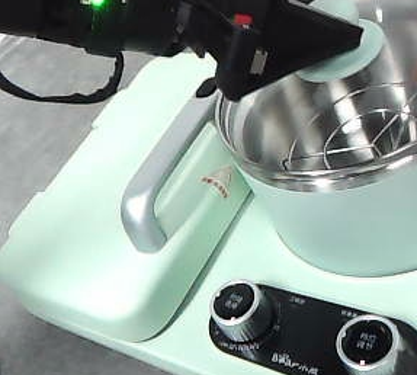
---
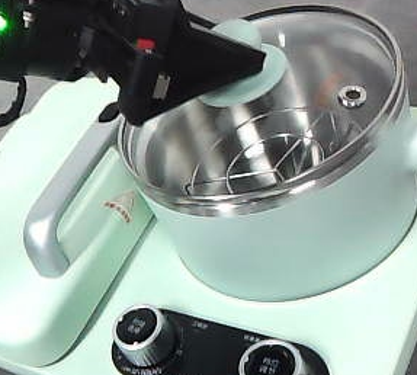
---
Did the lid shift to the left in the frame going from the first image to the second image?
Yes
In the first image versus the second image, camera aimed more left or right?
Left
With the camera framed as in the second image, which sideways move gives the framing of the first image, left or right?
Left
